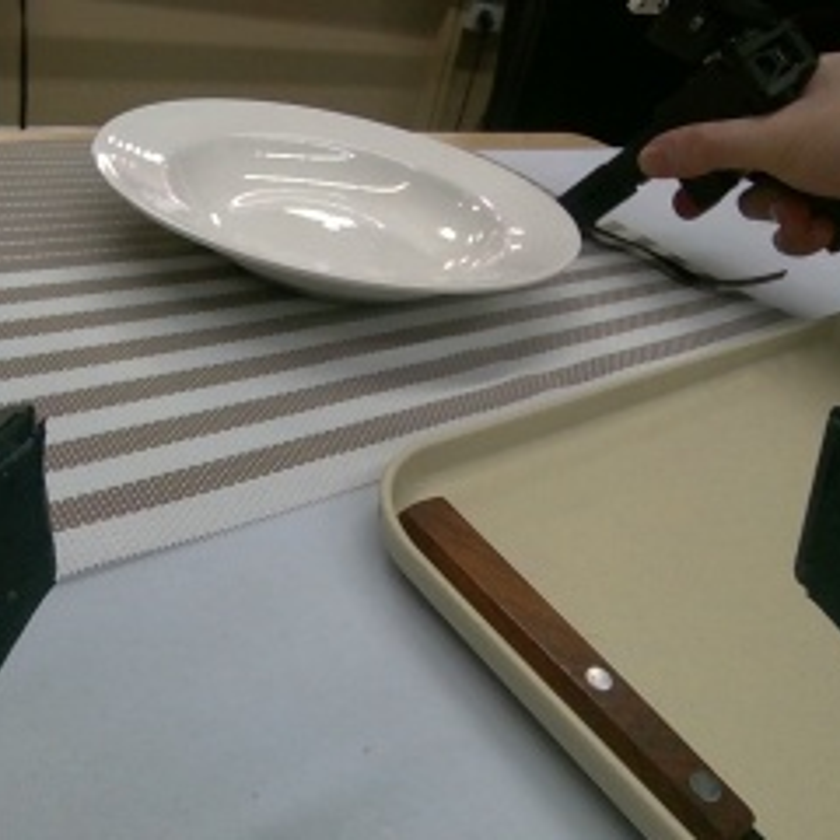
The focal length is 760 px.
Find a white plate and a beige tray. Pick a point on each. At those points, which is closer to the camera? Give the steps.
White plate: pixel (341, 201), depth: about 39.1 cm
Beige tray: pixel (635, 488), depth: about 24.4 cm
Compare the depths: 24.4 < 39.1
Closer: beige tray
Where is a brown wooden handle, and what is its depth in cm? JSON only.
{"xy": [558, 652], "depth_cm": 16.8}
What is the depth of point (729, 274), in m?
0.450
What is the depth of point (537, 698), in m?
0.159
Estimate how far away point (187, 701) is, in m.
0.157
